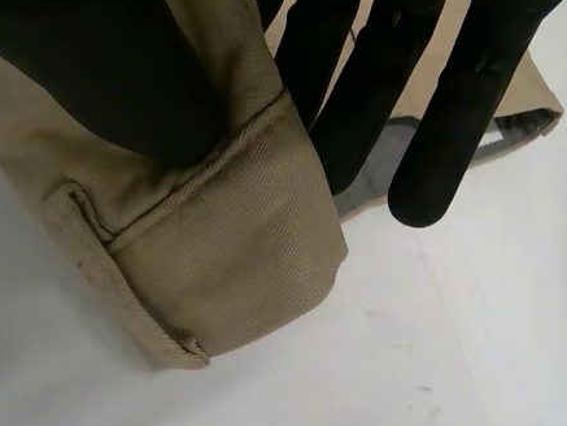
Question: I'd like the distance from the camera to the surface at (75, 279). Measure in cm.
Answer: 15.4 cm

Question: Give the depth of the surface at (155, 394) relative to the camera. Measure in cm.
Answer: 16.0 cm

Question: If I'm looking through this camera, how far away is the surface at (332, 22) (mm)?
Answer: 131 mm

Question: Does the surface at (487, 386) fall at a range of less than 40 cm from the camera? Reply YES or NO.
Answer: YES

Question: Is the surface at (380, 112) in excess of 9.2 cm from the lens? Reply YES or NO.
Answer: YES

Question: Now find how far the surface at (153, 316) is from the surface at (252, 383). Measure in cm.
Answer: 5.5 cm

